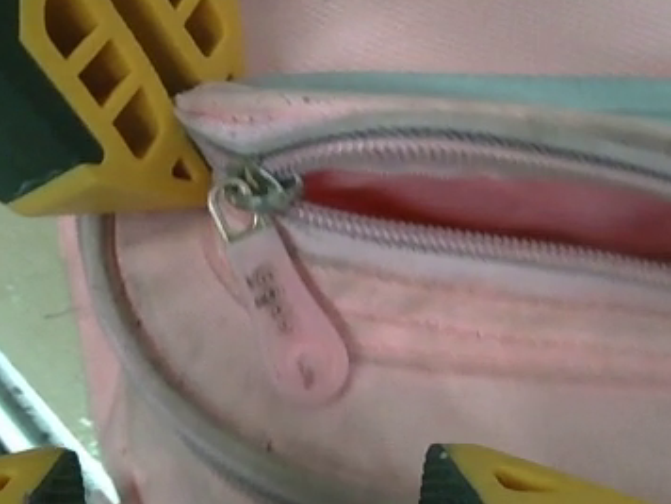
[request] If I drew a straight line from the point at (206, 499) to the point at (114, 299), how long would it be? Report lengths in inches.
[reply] around 1.7 inches
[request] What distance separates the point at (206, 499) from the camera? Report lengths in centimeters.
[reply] around 13.9 centimeters
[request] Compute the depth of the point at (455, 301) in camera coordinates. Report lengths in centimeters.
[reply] around 13.0 centimeters
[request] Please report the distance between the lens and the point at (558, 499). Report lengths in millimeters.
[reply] around 80 millimeters
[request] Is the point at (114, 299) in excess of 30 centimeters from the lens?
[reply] no
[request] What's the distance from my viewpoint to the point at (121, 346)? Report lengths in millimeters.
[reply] around 141 millimeters
